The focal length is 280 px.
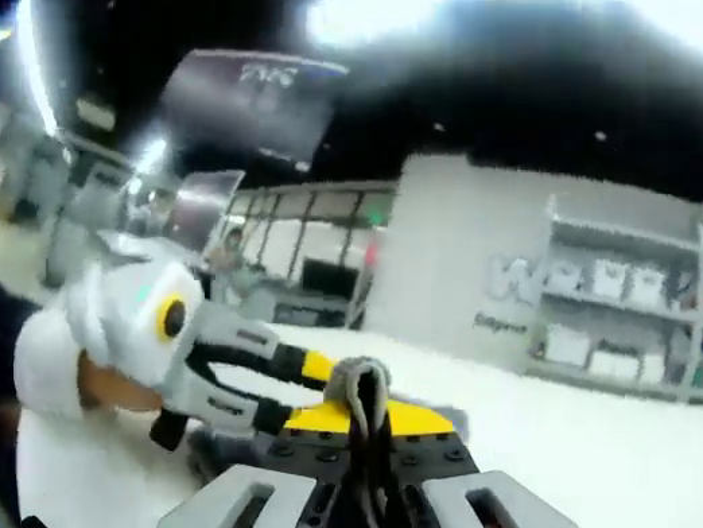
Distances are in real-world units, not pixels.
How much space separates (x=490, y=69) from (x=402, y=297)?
7.930 ft

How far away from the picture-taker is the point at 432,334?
2782 mm

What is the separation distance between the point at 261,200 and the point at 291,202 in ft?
3.185

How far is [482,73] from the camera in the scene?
1.809 meters

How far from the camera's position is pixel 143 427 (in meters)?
0.181

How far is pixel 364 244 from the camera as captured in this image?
4119 mm

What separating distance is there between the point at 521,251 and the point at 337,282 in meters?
2.344

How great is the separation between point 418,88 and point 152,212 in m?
4.388

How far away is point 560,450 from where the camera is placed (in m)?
0.271

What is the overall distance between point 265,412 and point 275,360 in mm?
40

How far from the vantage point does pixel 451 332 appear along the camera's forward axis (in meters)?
2.688

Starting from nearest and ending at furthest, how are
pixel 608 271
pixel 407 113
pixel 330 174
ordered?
pixel 608 271 → pixel 407 113 → pixel 330 174

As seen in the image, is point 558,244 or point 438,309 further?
point 438,309

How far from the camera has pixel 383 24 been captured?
5.301ft

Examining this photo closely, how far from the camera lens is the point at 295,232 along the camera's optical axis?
196.05 inches

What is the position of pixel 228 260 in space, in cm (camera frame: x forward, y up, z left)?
(294.0, 4.1, 135.4)

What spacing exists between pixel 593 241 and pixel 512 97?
146.1cm

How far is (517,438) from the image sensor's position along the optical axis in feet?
1.065

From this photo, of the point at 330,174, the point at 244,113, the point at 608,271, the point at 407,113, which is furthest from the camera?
the point at 330,174

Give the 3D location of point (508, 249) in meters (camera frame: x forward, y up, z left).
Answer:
(2.547, 0.148, -1.560)

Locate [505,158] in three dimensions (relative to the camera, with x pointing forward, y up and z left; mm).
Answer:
(2709, 1197, -1709)

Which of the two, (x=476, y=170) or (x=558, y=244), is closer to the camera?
(x=558, y=244)

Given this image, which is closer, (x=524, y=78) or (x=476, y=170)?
(x=524, y=78)
